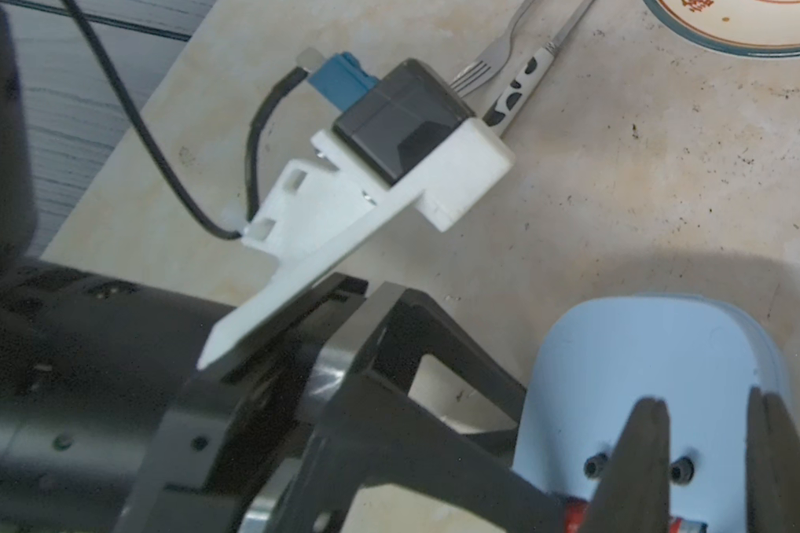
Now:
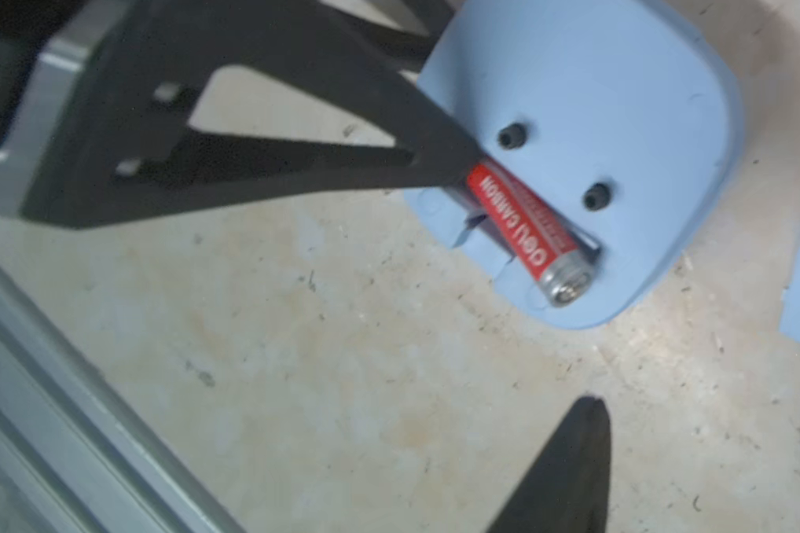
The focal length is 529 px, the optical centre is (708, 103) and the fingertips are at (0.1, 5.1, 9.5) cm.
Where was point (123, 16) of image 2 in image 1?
[301, 464]
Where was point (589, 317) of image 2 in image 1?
out of view
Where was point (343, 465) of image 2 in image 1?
out of view
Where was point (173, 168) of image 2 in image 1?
out of view
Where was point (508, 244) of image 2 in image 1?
out of view
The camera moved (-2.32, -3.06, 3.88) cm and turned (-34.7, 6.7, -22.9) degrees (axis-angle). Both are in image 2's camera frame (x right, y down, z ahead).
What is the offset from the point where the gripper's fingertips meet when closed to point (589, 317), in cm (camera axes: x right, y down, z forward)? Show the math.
Match in image 1: out of view, so can't triangulate
Depth by eye ≈ 15.0 cm
Right of the camera ≈ -3.4 cm
Down from the camera ≈ 5.7 cm
From the fingertips = (right, down, depth) - fingertips = (-3.4, 5.7, 15.0) - (0.1, 5.1, 9.5) = (-3.5, 0.6, 5.5) cm
Would the fingertips close on that exact spot? no
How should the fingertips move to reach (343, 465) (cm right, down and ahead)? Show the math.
Match in image 1: out of view, so can't triangulate
Depth by eye ≈ 20.5 cm
Right of the camera ≈ -14.2 cm
Down from the camera ≈ 13.1 cm
From the fingertips = (right, down, depth) - fingertips = (-14.2, 13.1, 20.5) - (0.1, 5.1, 9.5) = (-14.3, 8.0, 11.0) cm
Would the fingertips close on that exact spot? no
